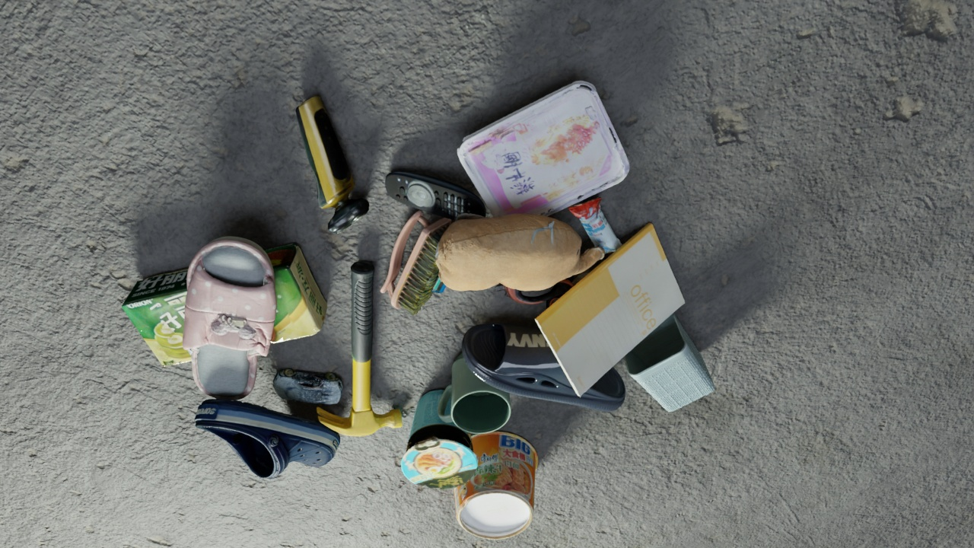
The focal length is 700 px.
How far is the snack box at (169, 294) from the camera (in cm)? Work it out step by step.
Opposite edges: (134, 327), (317, 285)
True span ≈ 25.5 cm
Apparent span = sqrt((317 - 134)^2 + (327 - 285)^2) = 188 px
Distance = focal length * true span / apparent span = 700 * 25.5 / 188 = 94.9 cm
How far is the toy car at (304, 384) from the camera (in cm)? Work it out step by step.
Opposite edges: (273, 383), (342, 389)
True span ≈ 10.6 cm
Apparent span = sqrt((342 - 273)^2 + (389 - 383)^2) = 69 px
Distance = focal length * true span / apparent span = 700 * 10.6 / 69 = 107.5 cm
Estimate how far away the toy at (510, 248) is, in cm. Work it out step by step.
Opposite edges: (437, 252), (604, 252)
True span ≈ 20.1 cm
Apparent span = 604 - 437 = 167 px
Distance = focal length * true span / apparent span = 700 * 20.1 / 167 = 84.3 cm
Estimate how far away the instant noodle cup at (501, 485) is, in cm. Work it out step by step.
Opposite edges: (495, 432), (495, 539)
True span ≈ 17.4 cm
Apparent span = 539 - 432 = 107 px
Distance = focal length * true span / apparent span = 700 * 17.4 / 107 = 113.8 cm
